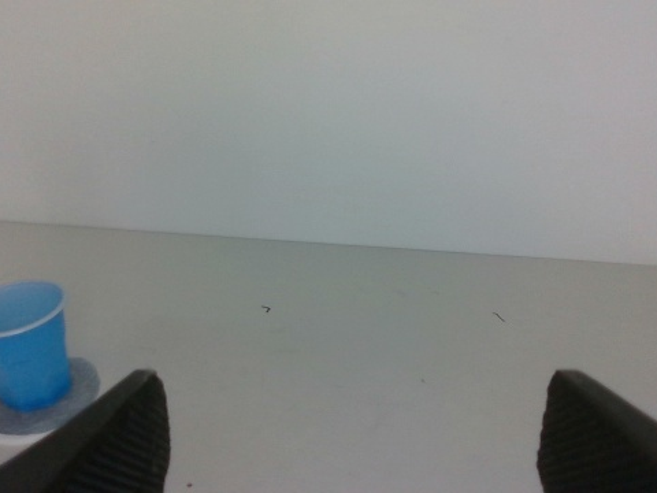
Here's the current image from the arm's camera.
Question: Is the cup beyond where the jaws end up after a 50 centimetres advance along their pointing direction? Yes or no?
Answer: no

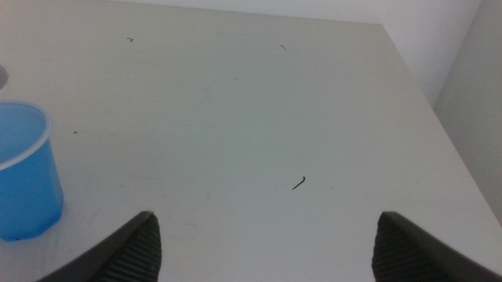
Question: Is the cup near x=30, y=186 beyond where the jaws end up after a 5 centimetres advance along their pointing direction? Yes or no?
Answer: yes

